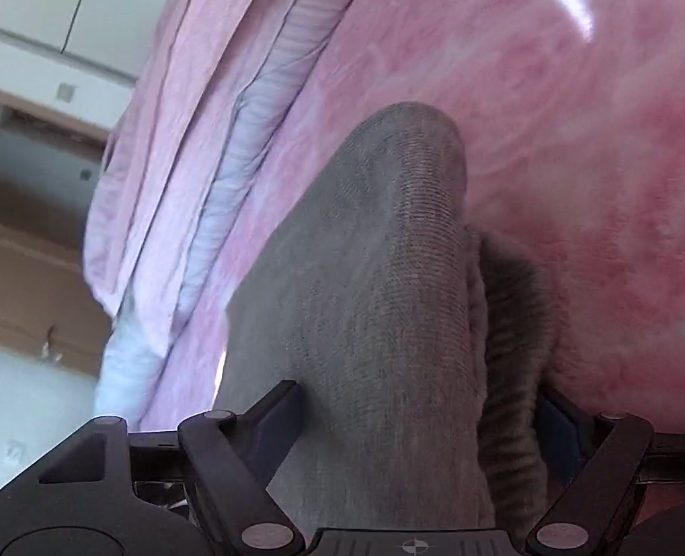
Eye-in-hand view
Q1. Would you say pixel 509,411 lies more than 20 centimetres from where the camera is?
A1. no

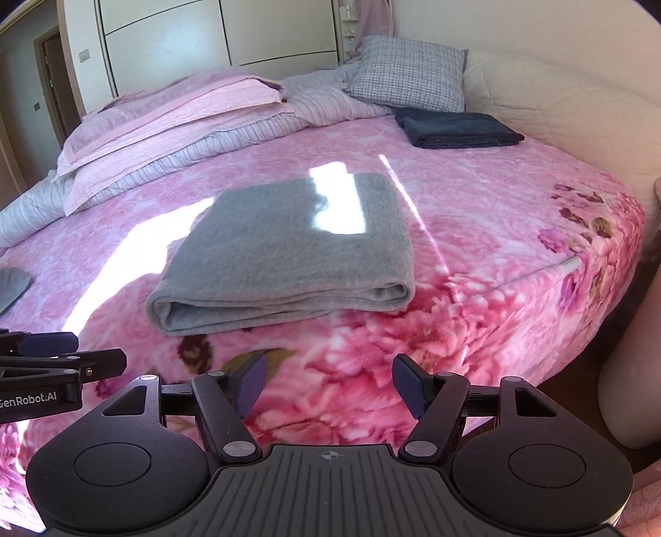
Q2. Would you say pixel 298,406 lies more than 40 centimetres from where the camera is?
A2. no

